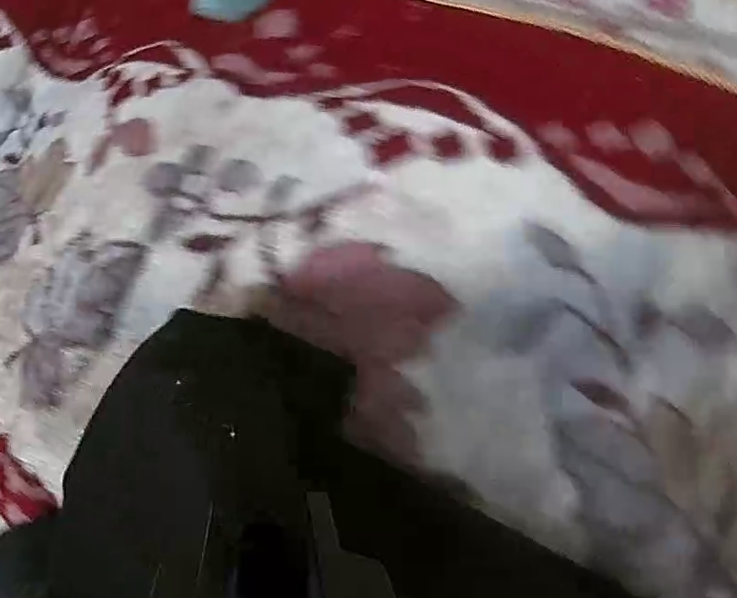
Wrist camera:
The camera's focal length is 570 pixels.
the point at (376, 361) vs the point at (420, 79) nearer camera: The point at (376, 361)
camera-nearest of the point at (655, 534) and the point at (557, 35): The point at (655, 534)
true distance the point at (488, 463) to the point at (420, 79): 23 centimetres
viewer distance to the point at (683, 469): 23 centimetres
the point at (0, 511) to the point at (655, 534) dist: 43 centimetres
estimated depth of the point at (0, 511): 33 centimetres
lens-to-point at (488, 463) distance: 25 centimetres
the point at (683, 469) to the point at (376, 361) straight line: 16 centimetres
